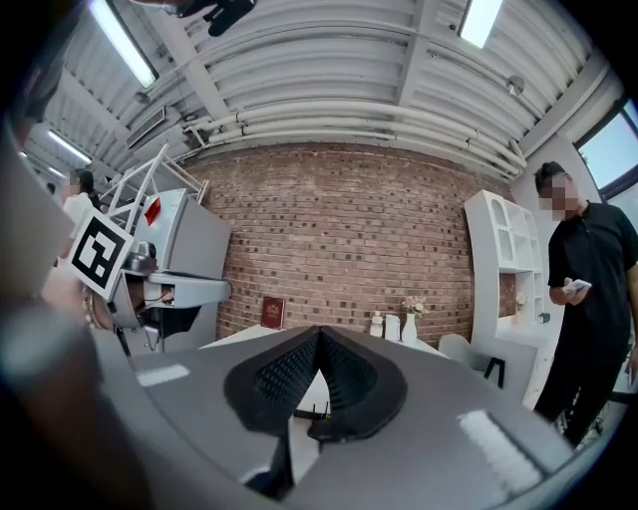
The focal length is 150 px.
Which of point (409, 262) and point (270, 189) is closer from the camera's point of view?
point (409, 262)

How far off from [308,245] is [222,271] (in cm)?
77.4

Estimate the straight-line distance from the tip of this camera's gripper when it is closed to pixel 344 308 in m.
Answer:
0.989

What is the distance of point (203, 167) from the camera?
4.822ft

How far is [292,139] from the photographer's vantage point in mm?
1393

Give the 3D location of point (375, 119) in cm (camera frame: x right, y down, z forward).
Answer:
(48.7, -121.7, 106.9)

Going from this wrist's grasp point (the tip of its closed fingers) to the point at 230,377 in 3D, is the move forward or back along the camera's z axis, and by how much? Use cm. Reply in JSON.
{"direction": "back", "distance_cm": 6.9}

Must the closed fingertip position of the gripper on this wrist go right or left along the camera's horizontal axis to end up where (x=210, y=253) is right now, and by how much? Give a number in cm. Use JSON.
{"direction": "left", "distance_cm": 78.7}

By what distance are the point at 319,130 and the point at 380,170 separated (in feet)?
2.229

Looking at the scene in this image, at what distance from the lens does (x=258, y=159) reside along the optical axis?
138.3 cm

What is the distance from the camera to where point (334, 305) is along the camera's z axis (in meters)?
1.028

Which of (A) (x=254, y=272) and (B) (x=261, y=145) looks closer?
(A) (x=254, y=272)

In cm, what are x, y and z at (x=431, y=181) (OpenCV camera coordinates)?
(104.1, -67.0, 117.8)

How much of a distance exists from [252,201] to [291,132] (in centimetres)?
76.3

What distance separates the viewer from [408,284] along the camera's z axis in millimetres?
1014

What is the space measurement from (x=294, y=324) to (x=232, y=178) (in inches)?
60.25

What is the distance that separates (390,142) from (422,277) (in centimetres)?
135.3

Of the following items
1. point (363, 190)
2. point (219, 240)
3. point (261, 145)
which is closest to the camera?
point (219, 240)

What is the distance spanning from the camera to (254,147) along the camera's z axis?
56.66 inches

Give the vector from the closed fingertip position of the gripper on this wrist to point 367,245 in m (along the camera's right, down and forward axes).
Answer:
(0.346, -0.101, 0.994)

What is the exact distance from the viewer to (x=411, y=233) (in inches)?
42.96

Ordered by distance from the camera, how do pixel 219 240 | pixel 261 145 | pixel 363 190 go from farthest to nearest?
pixel 261 145
pixel 363 190
pixel 219 240

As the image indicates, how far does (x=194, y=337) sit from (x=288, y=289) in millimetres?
764

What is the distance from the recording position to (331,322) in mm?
1004

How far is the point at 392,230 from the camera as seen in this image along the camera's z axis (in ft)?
3.638

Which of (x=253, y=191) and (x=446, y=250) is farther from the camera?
(x=253, y=191)

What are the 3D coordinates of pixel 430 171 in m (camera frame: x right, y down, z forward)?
(1.073, -0.797, 1.204)
